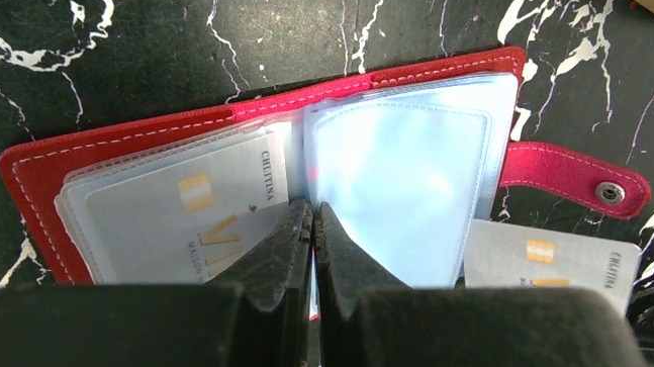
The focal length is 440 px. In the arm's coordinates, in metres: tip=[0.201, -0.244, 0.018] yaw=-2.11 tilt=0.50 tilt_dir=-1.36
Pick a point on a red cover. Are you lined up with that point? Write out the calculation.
Red cover: at (35, 165)
Spot straight below the gripper: (308, 201)
Error right in the image ≈ -0.074 m
Error up in the image ≈ 0.034 m
Image right, in the arm's axes = (cos(yaw), sin(yaw)) = (cos(-2.11), sin(-2.11)) = (-0.513, -0.858)
Image up, in the arm's axes = (-sin(yaw), cos(yaw)) = (0.858, -0.513)
Move = error right * image right + error up * image up = -0.074 * (-0.513, -0.858) + 0.034 * (0.858, -0.513) = (0.067, 0.046) m
Goal = tip + move = (0.201, -0.244) + (0.067, 0.046) = (0.268, -0.198) m
Distance to move = sqrt(0.067^2 + 0.046^2) = 0.081 m
Lined up (within 0.02 m)? 0.081 >= 0.02, so no
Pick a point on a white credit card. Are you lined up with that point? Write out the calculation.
White credit card: at (518, 256)
Spot straight below the gripper: (308, 201)
Error right in the image ≈ 0.065 m
Error up in the image ≈ -0.017 m
Image right, in the arm's axes = (cos(yaw), sin(yaw)) = (cos(-2.11), sin(-2.11)) = (-0.513, -0.858)
Image up, in the arm's axes = (-sin(yaw), cos(yaw)) = (0.858, -0.513)
Move = error right * image right + error up * image up = 0.065 * (-0.513, -0.858) + (-0.017) * (0.858, -0.513) = (-0.048, -0.047) m
Goal = tip + move = (0.201, -0.244) + (-0.048, -0.047) = (0.153, -0.291) m
Distance to move = sqrt((-0.048)^2 + (-0.047)^2) = 0.067 m
Lined up (within 0.02 m)? 0.067 >= 0.02, so no
